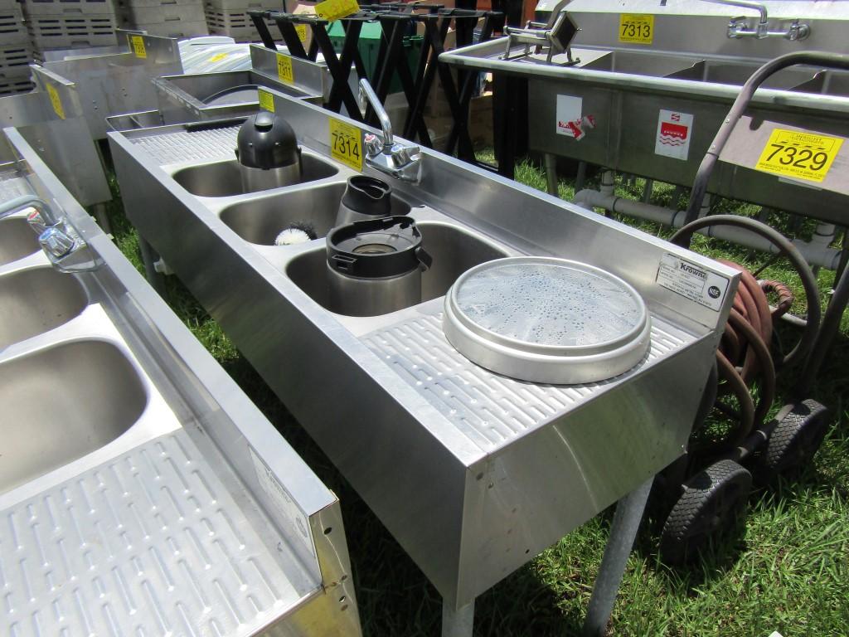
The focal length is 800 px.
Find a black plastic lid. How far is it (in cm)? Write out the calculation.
Pixel: (377, 248)
Endpoints: (327, 250), (421, 246)
Apparent span = √((421 − 327)² + (250 − 246)²) = 94 px
True span ≈ 17.2 cm
Distance = focal length × true span ÷ apparent span = 800 × 17.2 ÷ 94 = 146.4 cm
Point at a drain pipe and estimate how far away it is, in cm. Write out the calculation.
Pixel: (720, 232)
Endpoints: (574, 196), (840, 255)
Apparent span = √((840 − 574)² + (255 − 196)²) = 272 px
True span ≈ 72.3 cm
Distance = focal length × true span ÷ apparent span = 800 × 72.3 ÷ 272 = 212.6 cm
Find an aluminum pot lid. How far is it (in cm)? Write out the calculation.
Pixel: (547, 319)
Endpoints: (446, 308), (647, 333)
Apparent span = √((647 − 446)² + (333 − 308)²) = 203 px
True span ≈ 30.9 cm
Distance = focal length × true span ÷ apparent span = 800 × 30.9 ÷ 203 = 121.8 cm
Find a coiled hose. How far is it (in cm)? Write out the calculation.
Pixel: (756, 325)
Endpoints: (744, 439), (754, 220)
Apparent span = √((754 − 744)² + (439 − 220)²) = 219 px
True span ≈ 44.1 cm
Distance = focal length × true span ÷ apparent span = 800 × 44.1 ÷ 219 = 161.1 cm
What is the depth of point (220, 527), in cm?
104.1
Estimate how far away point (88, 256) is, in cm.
144.0
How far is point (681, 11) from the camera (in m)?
2.490
